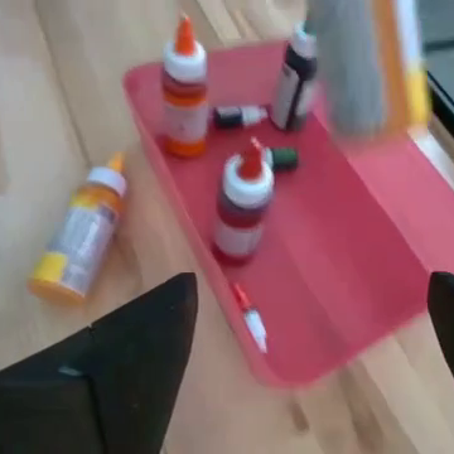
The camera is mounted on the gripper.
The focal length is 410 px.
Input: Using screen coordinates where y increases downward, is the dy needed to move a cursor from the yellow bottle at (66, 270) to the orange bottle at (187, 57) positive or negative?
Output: negative
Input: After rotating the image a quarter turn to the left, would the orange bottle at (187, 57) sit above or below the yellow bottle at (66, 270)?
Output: above
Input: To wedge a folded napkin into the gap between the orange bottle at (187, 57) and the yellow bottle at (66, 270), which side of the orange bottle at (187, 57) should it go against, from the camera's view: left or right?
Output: left
